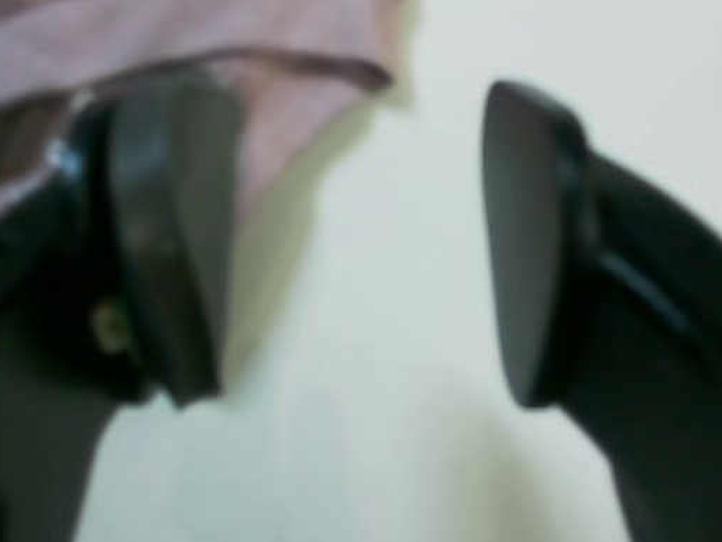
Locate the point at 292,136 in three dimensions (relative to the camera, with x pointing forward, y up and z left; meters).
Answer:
(0.189, 0.034, 0.017)

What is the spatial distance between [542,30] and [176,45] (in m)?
0.09

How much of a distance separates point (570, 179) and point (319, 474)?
130mm

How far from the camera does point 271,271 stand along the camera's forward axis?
19.3cm

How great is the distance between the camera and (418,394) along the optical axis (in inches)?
7.68

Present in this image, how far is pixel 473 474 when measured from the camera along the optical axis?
19.6 centimetres

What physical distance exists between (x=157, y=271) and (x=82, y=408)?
2.2cm

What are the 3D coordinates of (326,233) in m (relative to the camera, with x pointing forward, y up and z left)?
(0.193, 0.010, 0.009)

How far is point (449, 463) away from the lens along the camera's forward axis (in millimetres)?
196

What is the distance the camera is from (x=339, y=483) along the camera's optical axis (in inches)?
7.65

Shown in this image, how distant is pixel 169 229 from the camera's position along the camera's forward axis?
8.2 cm

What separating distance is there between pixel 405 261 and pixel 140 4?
8.8 cm

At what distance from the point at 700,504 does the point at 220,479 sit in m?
0.14

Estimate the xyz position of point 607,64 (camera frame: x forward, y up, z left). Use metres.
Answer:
(0.195, 0.053, -0.063)

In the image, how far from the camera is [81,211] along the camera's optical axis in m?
0.08

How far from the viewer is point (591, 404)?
91 millimetres

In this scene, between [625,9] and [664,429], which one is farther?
[625,9]

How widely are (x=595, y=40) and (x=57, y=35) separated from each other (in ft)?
0.43

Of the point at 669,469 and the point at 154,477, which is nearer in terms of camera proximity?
the point at 669,469

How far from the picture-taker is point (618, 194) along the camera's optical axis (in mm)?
87
